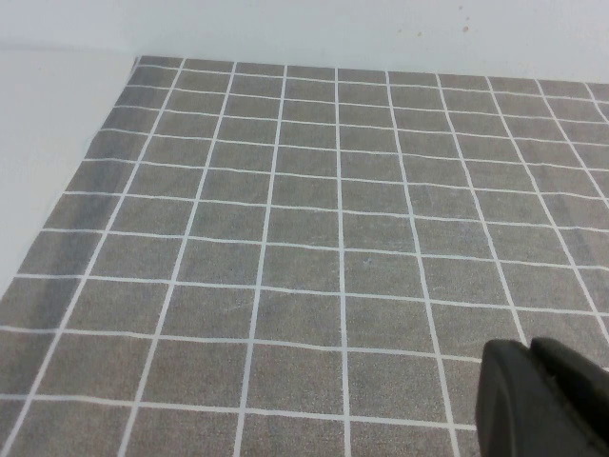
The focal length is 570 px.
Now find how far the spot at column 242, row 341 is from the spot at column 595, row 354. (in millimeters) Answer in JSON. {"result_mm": 203}
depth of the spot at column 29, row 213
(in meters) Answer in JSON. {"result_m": 0.392}
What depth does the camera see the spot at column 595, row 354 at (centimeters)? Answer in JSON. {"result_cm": 33.4}
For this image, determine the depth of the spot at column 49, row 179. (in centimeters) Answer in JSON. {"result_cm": 42.2}
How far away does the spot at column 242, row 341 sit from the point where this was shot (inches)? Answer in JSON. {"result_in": 12.7}
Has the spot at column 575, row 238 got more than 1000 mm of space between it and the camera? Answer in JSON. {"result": false}
